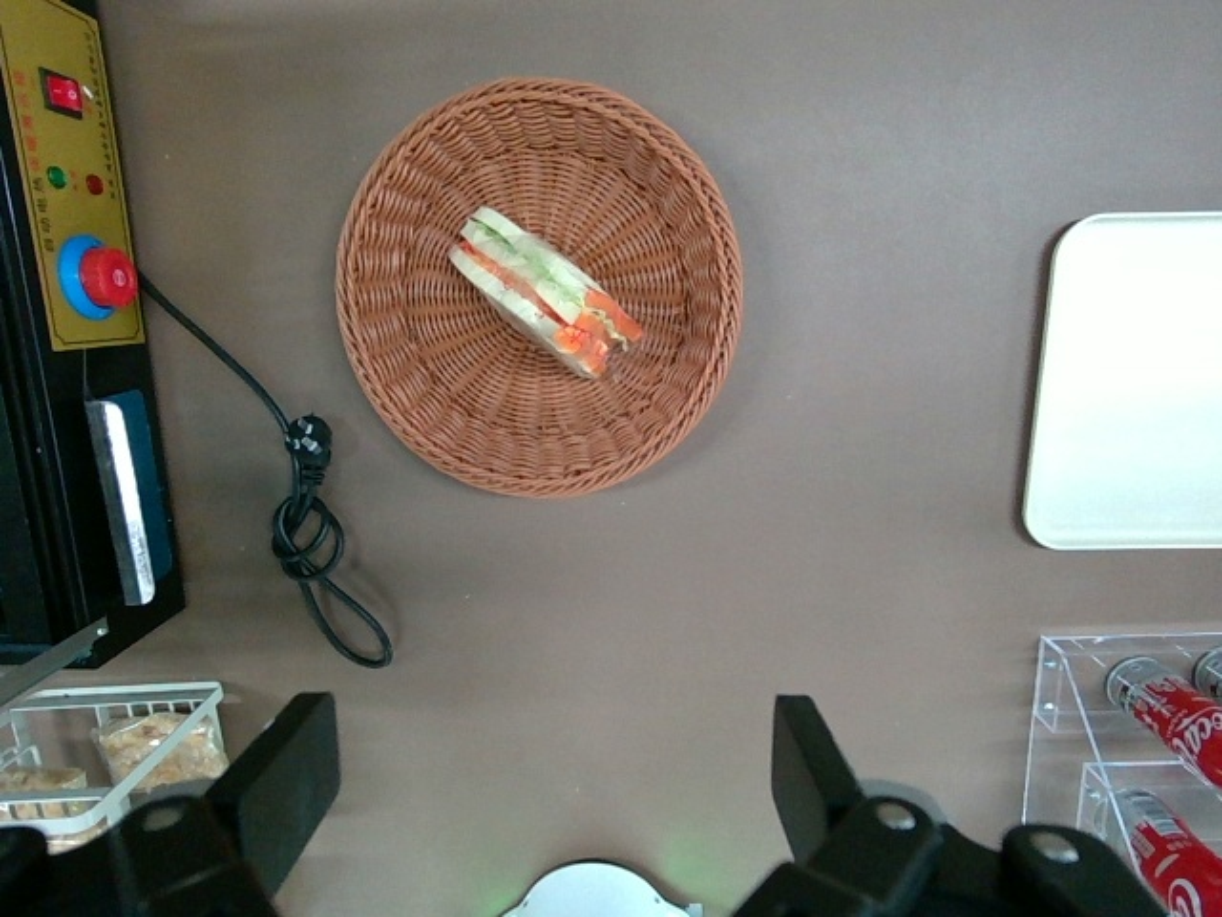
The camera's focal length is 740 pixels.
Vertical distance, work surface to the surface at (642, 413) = 2.2 centimetres
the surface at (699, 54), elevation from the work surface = 0.0 centimetres
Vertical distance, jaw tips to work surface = 45.0 centimetres
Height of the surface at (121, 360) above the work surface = 4.3 centimetres
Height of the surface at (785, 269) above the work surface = 0.0 centimetres
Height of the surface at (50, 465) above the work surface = 12.5 centimetres
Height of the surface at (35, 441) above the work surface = 12.7 centimetres
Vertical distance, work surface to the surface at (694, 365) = 3.9 centimetres
